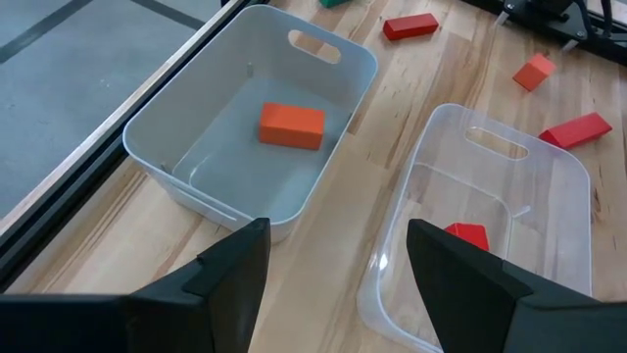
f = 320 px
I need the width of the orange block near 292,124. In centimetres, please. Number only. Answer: 3.9
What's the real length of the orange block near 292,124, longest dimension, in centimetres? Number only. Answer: 5.9
